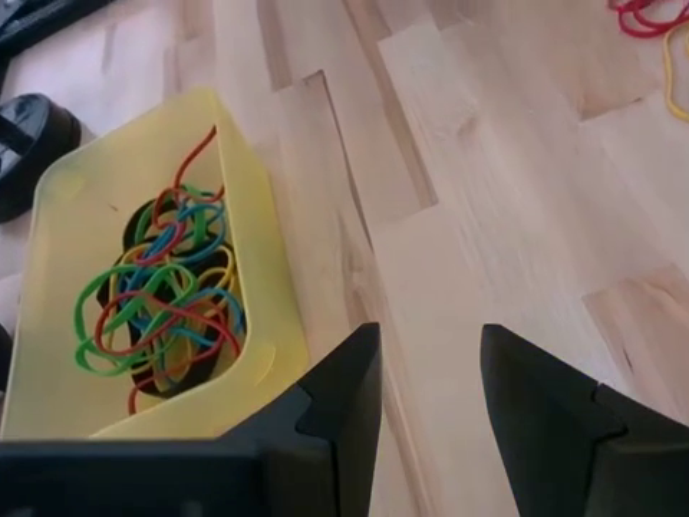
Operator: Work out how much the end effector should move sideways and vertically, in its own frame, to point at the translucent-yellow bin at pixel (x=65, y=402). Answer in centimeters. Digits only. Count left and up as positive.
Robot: [17.0, -8.6]
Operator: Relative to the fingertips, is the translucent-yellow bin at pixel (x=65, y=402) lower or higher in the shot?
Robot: lower
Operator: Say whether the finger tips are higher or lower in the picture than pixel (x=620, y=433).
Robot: higher
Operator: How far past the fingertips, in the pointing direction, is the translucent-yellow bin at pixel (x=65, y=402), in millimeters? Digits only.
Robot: 91
